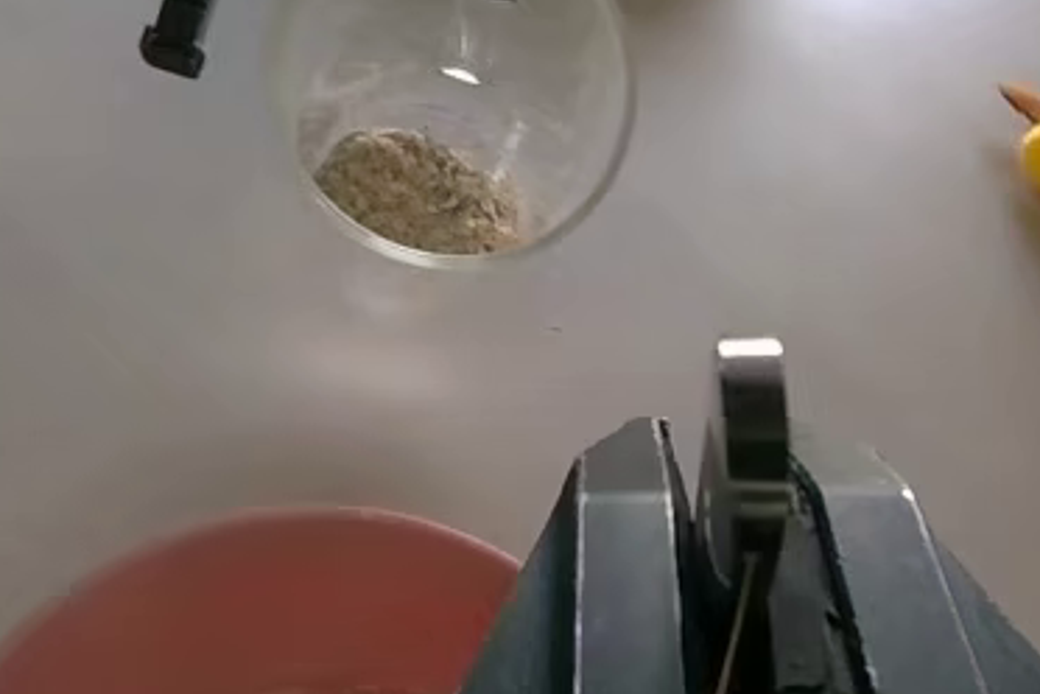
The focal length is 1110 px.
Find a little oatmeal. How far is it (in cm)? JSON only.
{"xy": [415, 191], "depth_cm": 32.5}
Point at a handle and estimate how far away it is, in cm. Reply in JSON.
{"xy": [747, 381], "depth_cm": 7.5}
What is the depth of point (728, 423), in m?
0.073
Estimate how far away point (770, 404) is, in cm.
7.4
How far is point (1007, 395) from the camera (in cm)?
37.3
